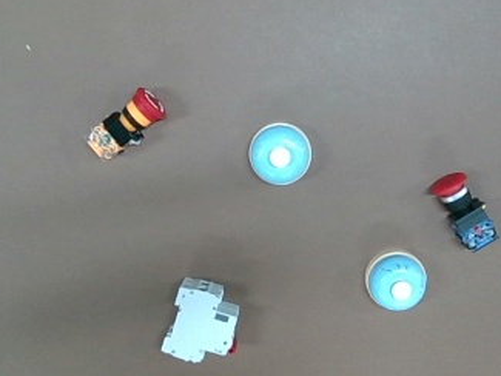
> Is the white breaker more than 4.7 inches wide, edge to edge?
no
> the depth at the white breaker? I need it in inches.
24.0 inches
